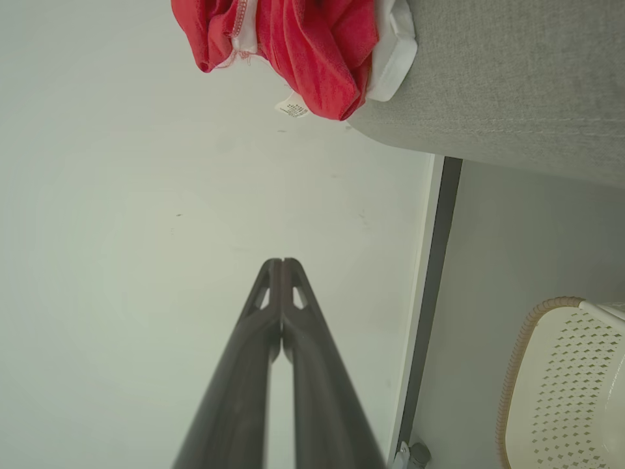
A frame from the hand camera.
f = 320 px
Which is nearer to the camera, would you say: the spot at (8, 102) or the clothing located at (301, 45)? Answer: The clothing located at (301, 45).
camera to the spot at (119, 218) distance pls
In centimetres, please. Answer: 60.8cm.
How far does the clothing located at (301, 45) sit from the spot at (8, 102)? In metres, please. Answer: 0.609m.
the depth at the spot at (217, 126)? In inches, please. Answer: 23.2in.
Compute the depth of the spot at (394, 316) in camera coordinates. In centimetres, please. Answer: 80.5cm.
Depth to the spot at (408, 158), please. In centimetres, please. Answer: 67.3cm.
